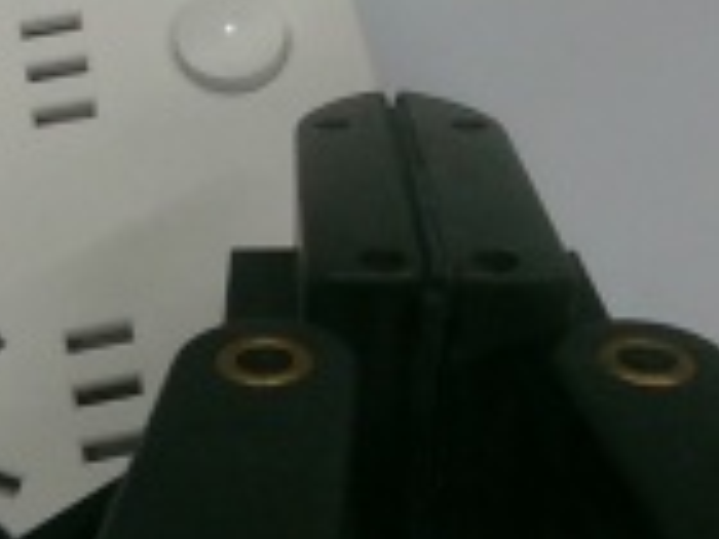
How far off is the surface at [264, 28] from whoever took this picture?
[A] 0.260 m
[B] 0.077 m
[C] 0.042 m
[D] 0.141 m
[D]
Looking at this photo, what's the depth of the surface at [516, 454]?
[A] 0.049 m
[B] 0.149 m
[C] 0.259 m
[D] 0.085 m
[D]
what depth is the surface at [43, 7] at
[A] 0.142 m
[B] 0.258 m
[A]
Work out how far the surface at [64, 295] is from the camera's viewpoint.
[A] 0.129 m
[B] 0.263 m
[A]
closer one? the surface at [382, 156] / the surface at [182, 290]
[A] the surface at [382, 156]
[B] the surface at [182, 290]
[A]
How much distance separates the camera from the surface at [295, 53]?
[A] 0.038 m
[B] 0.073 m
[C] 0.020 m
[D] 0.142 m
[D]
